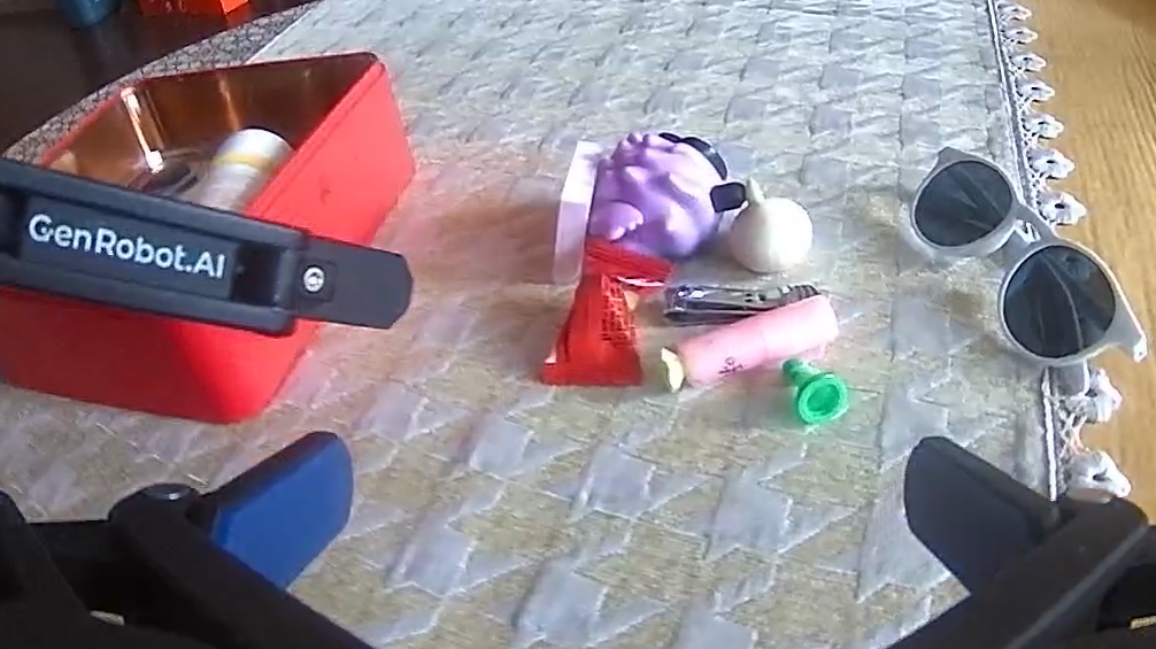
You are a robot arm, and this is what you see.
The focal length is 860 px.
[request] farther from camera: the pink tube seen at column 800, row 327 or the red tin box seen at column 347, row 171?
[reply] red tin box
[request] Determine the physical width of the purple knobbly toy seen at column 653, row 192. Measure in centimeters. Leave out the unit.
[reply] 4.8
[request] Looking at this photo, what's the depth of the purple knobbly toy seen at column 653, row 192 in centimeters? Leave out the unit.
[reply] 31.1
[request] Based on this photo, what's the distance between the red tin box seen at column 347, row 171 and the purple knobbly toy seen at column 653, row 192 in centimeters? Leave out the unit.
[reply] 14.0
